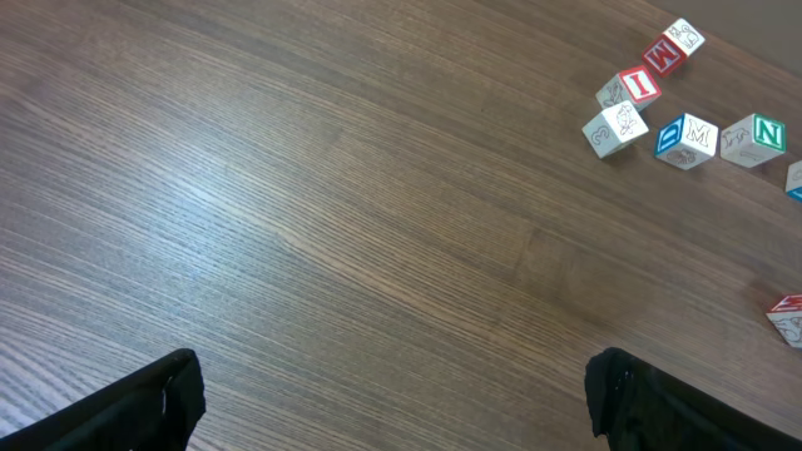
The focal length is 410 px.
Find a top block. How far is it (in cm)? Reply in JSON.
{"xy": [681, 39], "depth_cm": 35.0}
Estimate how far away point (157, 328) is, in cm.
24.6
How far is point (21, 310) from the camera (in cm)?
23.7
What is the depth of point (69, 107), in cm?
27.7
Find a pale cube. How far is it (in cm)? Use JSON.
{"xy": [617, 127], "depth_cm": 31.3}
